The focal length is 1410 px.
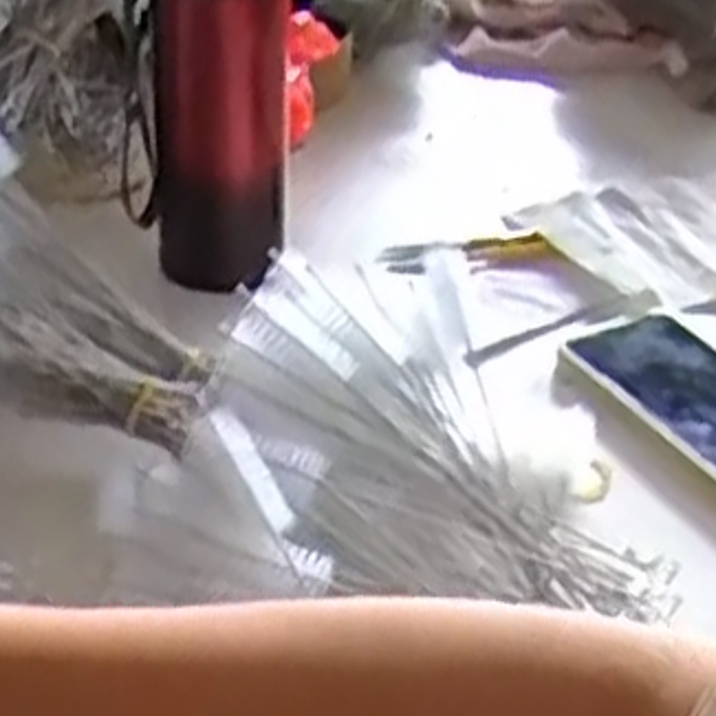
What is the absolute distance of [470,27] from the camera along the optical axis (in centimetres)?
105.7

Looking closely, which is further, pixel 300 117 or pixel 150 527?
pixel 300 117

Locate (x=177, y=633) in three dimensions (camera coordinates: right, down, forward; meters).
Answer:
(-0.038, 0.058, 0.298)

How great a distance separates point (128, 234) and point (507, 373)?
216 mm

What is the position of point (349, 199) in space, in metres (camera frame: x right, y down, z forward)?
(-0.005, -0.099, 0.890)

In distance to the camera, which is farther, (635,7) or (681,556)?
(635,7)

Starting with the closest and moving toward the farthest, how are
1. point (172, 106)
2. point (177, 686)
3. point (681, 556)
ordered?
point (177, 686) → point (681, 556) → point (172, 106)

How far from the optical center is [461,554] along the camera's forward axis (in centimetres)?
56.4

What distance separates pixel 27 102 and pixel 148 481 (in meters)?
0.24

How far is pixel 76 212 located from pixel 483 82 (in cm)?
36.6

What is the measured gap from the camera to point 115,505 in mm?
580

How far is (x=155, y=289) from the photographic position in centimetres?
76.9

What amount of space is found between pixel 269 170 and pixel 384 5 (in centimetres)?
27.4

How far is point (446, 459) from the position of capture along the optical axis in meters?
0.57

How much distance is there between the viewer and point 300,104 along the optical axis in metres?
0.88

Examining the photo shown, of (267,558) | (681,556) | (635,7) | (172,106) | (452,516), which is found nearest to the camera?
(267,558)

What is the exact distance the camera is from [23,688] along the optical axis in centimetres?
30.3

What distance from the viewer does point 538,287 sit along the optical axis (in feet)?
2.52

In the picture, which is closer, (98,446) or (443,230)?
(98,446)

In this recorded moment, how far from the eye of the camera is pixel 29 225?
65.7 cm

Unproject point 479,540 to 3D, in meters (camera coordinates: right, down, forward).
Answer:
(0.049, 0.073, 0.563)

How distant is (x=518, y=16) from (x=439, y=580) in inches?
24.60

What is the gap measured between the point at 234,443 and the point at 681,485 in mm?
228
